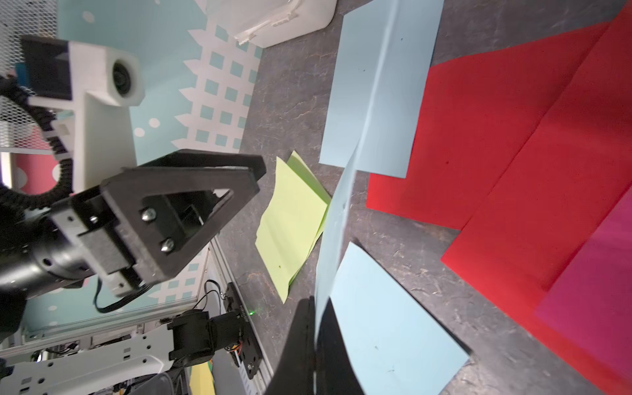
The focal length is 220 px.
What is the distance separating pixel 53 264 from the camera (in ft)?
0.514

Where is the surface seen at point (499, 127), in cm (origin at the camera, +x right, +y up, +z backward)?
(16.0, 5.0, -18.6)

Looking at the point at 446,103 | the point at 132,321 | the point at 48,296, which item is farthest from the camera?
the point at 132,321

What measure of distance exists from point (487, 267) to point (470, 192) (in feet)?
0.197

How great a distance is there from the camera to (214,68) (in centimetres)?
54.8

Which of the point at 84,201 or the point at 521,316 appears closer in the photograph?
the point at 84,201

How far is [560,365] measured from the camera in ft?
0.503

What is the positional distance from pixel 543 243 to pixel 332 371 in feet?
0.637

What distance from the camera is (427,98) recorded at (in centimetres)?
23.4

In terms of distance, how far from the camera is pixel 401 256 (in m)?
0.243

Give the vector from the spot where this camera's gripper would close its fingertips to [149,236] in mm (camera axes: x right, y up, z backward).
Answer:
(-98, 25, -38)

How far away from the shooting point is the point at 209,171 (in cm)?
14.1

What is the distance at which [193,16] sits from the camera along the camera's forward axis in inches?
19.12

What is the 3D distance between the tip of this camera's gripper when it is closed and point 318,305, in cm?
1.5

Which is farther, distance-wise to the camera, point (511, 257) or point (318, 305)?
point (511, 257)

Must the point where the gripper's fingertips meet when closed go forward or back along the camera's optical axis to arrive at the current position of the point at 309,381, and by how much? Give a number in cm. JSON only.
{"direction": "back", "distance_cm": 3.6}

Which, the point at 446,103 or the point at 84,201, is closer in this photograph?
the point at 84,201

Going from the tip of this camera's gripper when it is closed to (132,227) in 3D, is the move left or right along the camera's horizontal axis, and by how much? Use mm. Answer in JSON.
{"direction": "left", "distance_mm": 104}

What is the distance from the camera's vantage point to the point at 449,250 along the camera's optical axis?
0.676ft

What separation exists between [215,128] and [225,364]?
0.584 meters

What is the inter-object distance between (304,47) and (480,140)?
0.339m

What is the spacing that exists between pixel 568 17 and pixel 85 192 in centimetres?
34.4

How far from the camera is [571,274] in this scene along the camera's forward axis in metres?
0.151

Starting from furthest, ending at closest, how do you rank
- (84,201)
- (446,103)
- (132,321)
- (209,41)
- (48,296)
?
(132,321), (48,296), (209,41), (446,103), (84,201)

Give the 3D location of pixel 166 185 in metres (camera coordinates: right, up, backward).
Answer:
(-0.087, 0.003, -0.134)

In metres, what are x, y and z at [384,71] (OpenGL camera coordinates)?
(0.092, 0.139, -0.276)

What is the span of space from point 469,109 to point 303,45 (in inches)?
12.58
